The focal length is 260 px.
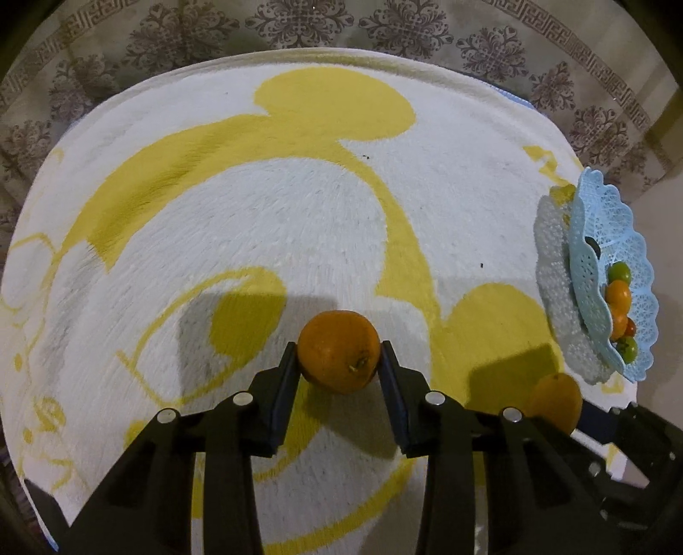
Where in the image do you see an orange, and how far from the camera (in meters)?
[338,357], 0.102 meters

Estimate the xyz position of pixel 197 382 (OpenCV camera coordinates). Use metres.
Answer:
(-0.083, 0.059, 0.129)

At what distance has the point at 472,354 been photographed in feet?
0.499

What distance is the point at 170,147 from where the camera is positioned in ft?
0.540

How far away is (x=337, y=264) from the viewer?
159mm

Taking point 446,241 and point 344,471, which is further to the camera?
point 446,241

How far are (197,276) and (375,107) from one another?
0.692ft

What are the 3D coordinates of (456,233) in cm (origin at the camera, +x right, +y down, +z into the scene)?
(8.6, -3.5, 17.5)

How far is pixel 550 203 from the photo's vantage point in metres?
0.191

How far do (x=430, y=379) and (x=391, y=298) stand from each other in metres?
0.057

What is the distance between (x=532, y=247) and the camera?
179mm

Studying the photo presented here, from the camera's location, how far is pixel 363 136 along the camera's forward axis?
19.1 cm

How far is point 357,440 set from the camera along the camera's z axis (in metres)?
0.131

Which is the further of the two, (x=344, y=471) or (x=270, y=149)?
(x=270, y=149)

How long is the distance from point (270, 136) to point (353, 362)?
0.579 feet

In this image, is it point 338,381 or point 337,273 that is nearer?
point 338,381

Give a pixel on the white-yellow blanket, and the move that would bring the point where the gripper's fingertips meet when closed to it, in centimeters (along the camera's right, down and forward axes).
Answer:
(272, 222), offset (-4.2, -7.3, 3.1)

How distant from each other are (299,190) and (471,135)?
0.610ft

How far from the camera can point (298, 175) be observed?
0.172m
